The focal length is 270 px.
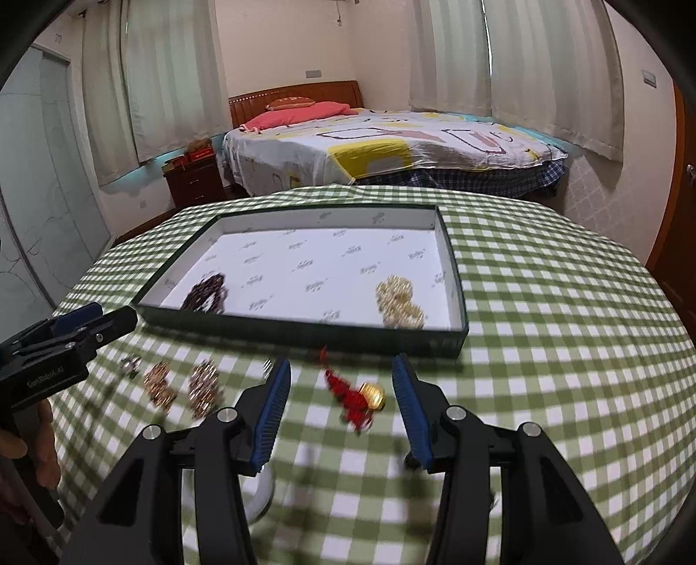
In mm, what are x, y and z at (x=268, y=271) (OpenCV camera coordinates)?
(-81, -31, 298)

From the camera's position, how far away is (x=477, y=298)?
9.04 inches

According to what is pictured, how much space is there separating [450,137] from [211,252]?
2.739ft

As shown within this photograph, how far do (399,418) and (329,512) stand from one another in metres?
0.076

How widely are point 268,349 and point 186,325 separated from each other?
0.098 m

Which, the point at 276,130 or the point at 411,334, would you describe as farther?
the point at 276,130

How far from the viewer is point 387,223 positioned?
13.22 inches

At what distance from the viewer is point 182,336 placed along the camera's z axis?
0.236 meters

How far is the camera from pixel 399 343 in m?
0.178

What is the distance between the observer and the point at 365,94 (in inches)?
86.47

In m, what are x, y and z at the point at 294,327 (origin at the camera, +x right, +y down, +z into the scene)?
(-0.032, 0.021, 0.189)

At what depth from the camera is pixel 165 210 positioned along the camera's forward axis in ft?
6.734

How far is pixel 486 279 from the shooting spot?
0.248 m

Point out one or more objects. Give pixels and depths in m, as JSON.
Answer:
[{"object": "gold bell", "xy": [373, 396], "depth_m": 0.167}]

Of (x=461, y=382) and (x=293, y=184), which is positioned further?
(x=293, y=184)

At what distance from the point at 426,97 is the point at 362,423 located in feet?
7.397

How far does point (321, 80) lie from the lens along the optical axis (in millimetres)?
2053

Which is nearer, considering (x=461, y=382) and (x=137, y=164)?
(x=461, y=382)
